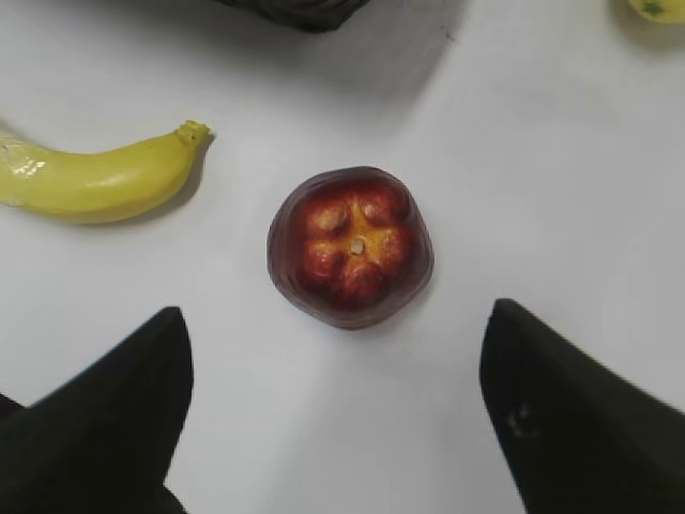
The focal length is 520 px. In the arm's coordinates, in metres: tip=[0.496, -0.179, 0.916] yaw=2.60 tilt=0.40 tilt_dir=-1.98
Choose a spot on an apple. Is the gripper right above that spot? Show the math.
Apple: pixel (350, 248)
Spot straight below the gripper: (346, 305)
Error right in the image ≈ 0.002 m
Error up in the image ≈ 0.020 m
Image right, in the arm's axes = (cos(yaw), sin(yaw)) = (cos(2.60), sin(2.60)) = (-0.857, 0.516)
Image up, in the arm's axes = (-sin(yaw), cos(yaw)) = (-0.516, -0.857)
Move = error right × image right + error up × image up = 0.002 × (-0.857, 0.516) + 0.020 × (-0.516, -0.857) = (-0.012, -0.016) m
New position = tip + move = (0.496, -0.179) + (-0.012, -0.016) = (0.484, -0.195) m
Distance to move = √((-0.012)² + (-0.016)²) = 0.02000 m
Lined up (within 0.02 m)? 0.02000 ≥ 0.02, so no
